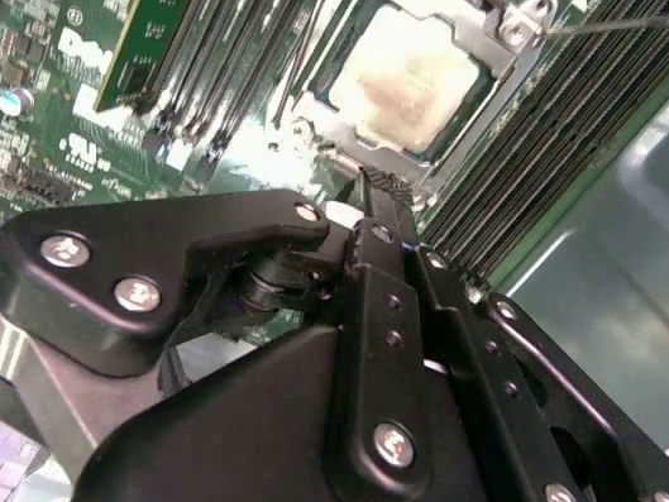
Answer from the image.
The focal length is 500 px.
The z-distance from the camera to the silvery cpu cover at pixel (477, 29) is 17 cm.
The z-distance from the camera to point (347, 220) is 13 cm.
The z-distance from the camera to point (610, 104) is 18 cm.
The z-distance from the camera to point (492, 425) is 8 cm.
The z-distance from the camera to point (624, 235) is 18 cm.
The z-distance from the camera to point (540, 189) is 20 cm.
